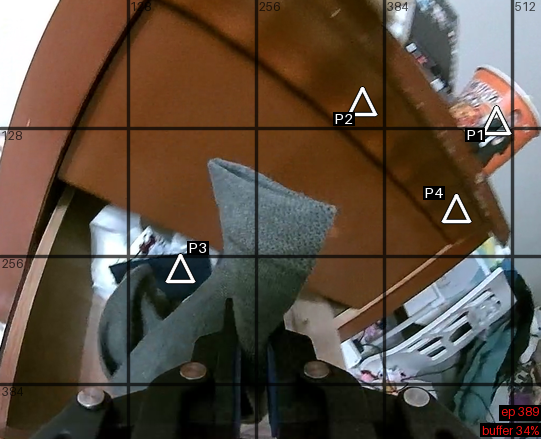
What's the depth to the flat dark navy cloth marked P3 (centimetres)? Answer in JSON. {"estimate_cm": 30.1}
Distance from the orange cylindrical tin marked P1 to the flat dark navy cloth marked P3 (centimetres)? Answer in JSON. {"estimate_cm": 36.6}
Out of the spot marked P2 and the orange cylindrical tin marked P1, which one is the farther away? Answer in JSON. {"estimate": "orange cylindrical tin marked P1"}
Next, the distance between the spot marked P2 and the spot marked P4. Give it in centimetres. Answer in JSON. {"estimate_cm": 17.4}
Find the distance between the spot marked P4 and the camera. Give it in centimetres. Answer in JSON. {"estimate_cm": 29.8}
